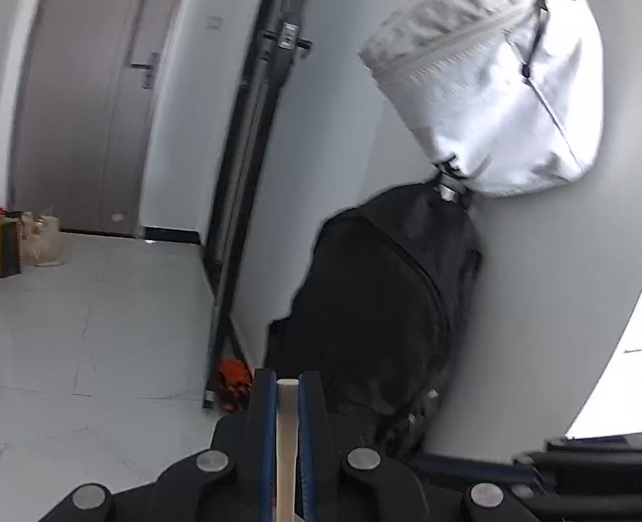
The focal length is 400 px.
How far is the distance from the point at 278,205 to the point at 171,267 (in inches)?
37.89

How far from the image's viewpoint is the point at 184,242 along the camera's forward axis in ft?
7.070

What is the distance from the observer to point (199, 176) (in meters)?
2.036

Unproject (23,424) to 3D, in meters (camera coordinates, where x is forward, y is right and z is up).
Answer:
(0.681, -0.697, -0.379)

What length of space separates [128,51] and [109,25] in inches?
7.61

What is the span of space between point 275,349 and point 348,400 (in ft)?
0.624

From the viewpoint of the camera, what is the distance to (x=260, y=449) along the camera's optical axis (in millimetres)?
78

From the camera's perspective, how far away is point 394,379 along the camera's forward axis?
0.383 meters

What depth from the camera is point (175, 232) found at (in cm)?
209.4

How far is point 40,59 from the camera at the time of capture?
143.4cm

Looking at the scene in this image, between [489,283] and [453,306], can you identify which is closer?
[453,306]

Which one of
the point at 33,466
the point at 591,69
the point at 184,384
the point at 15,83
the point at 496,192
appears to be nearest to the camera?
the point at 591,69

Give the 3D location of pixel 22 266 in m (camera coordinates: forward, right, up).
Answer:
(1.321, -1.243, -0.001)

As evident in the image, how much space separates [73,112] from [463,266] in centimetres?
200.2

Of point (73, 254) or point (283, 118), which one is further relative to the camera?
point (73, 254)

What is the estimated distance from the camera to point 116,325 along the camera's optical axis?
1.206 m

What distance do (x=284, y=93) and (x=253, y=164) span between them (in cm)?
40.9

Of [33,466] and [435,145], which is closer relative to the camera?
[435,145]

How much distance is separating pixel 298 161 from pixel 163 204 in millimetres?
1318

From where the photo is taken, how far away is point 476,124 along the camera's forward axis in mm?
285

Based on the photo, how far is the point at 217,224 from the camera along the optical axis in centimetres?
199.7

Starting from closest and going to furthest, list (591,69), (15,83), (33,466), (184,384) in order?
(591,69), (33,466), (184,384), (15,83)

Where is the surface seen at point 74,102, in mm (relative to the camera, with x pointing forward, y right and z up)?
(1606, -1214, 829)
